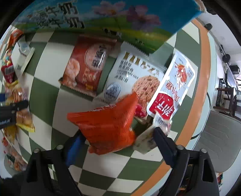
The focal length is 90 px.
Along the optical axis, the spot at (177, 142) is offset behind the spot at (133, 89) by 0.9 inches.
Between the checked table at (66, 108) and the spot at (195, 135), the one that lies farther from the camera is the spot at (195, 135).
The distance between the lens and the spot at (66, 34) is 4.3 inches.
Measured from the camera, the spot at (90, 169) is 5.6 inches away.
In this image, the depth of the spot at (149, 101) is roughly 5.0 inches.
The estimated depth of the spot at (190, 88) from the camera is 5.3 inches.
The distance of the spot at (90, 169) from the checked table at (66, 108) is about 5.0 inches.
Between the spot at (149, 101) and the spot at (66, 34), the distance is 7.0 inches.
